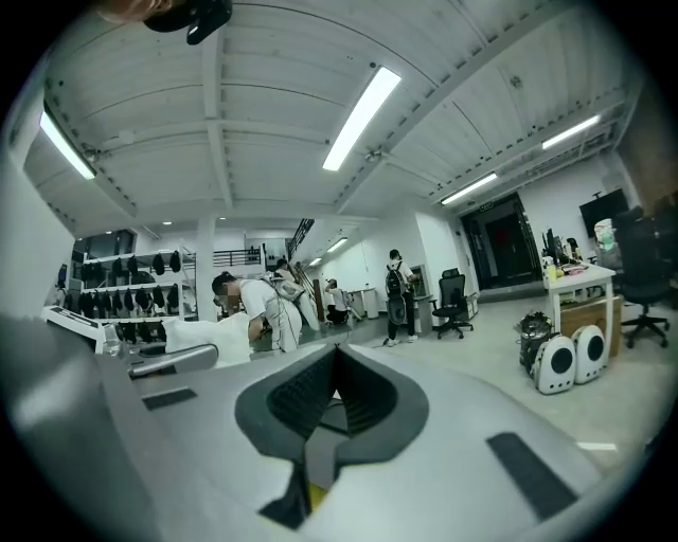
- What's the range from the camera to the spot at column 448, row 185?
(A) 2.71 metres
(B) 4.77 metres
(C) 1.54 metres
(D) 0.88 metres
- (A) 2.71 metres
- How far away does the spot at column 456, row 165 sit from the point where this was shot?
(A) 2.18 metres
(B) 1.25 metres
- (A) 2.18 metres
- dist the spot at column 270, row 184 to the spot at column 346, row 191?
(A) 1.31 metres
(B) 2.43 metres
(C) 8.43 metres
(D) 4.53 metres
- (A) 1.31 metres
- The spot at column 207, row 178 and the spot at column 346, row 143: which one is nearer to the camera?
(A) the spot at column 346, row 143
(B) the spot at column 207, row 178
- (A) the spot at column 346, row 143
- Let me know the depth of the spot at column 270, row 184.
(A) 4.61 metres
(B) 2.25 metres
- (B) 2.25 metres
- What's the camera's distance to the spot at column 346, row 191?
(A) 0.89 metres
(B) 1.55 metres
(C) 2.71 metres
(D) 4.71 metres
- (C) 2.71 metres
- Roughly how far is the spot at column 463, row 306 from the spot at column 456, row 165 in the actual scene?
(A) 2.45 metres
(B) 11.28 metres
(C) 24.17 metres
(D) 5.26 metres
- (A) 2.45 metres
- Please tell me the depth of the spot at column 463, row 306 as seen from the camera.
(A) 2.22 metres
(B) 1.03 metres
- (A) 2.22 metres
